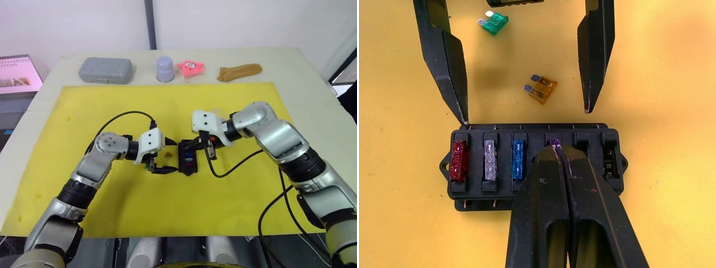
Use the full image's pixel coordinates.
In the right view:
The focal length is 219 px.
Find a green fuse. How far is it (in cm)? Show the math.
Location: (494, 22)
Edge pixels: (484, 29), (500, 14)
Size in pixels = √((500 − 484)² + (29 − 14)²) = 22 px
Actual size ≈ 1.6 cm
Depth = focal length × actual size ÷ size in pixels = 219 × 1.6 ÷ 22 = 15.9 cm
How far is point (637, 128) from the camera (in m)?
0.14
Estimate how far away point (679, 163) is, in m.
0.13
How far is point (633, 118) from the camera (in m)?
0.14
